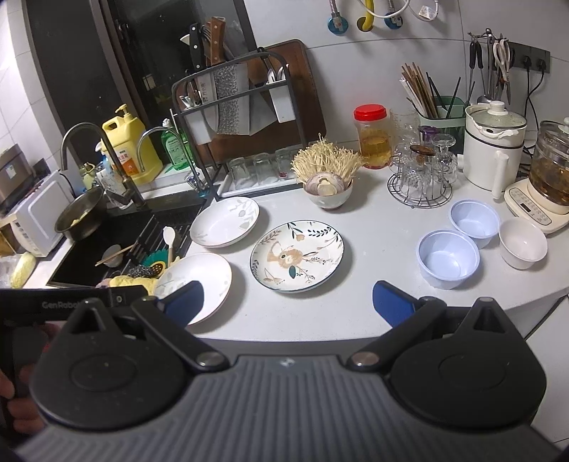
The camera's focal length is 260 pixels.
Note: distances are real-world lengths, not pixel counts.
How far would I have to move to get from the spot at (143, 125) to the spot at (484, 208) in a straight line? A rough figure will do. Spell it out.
Forty-five inches
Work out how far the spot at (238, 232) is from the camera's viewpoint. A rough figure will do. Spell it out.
Twenty-five inches
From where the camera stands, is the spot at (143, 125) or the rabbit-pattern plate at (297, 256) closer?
The rabbit-pattern plate at (297, 256)
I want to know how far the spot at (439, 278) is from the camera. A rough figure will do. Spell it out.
Fourteen inches
